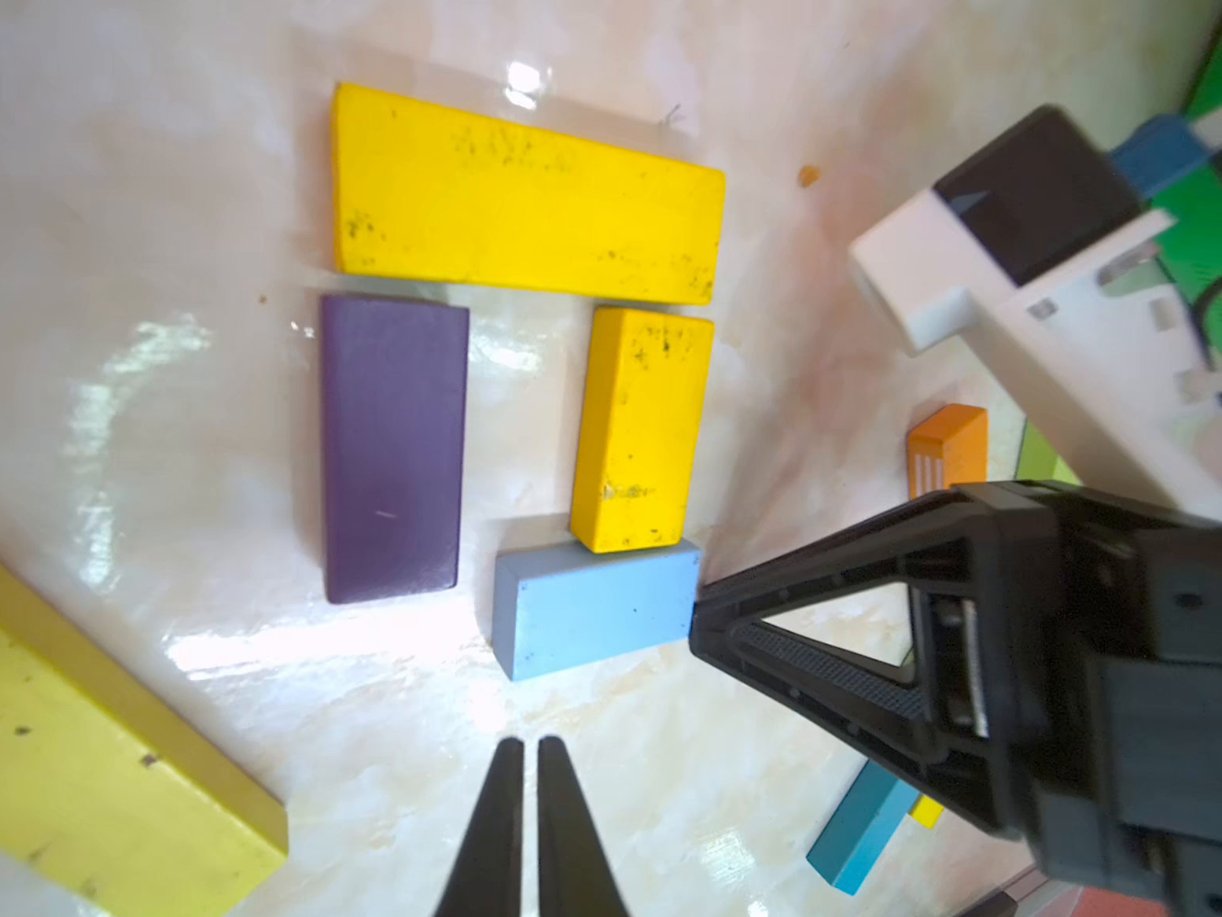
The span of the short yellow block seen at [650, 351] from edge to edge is 3 centimetres.
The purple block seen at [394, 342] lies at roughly 10 centimetres from the camera.
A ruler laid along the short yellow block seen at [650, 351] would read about 6 centimetres.
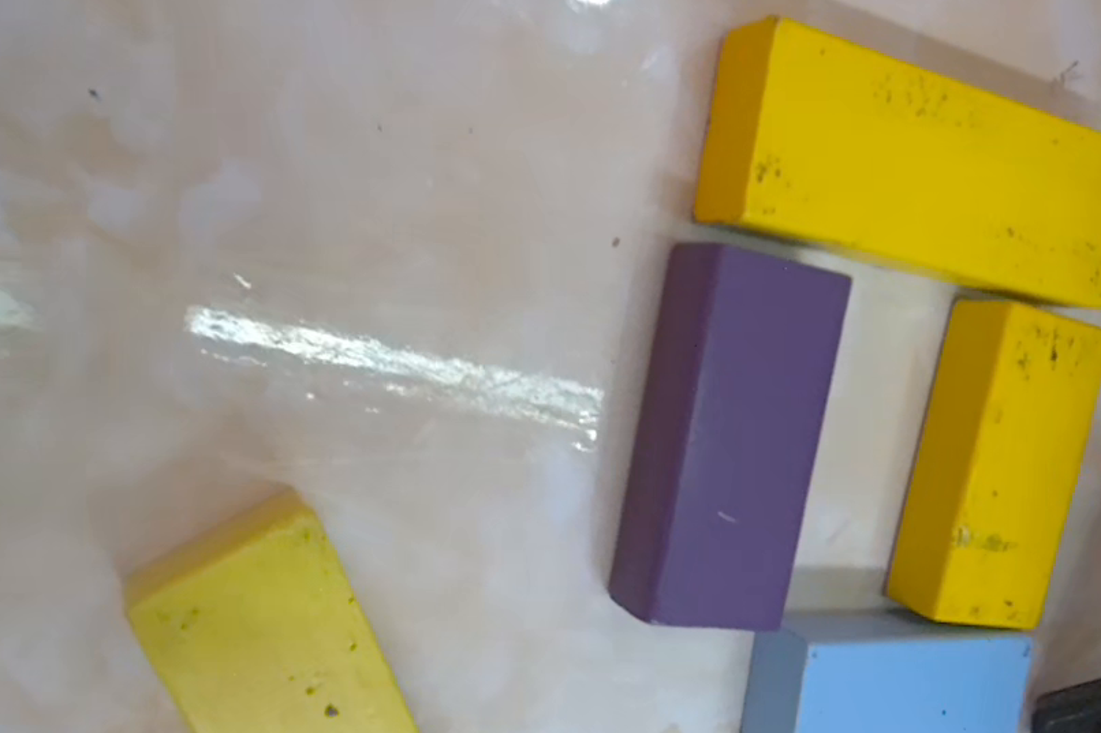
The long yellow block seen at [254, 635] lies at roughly 13 centimetres from the camera.
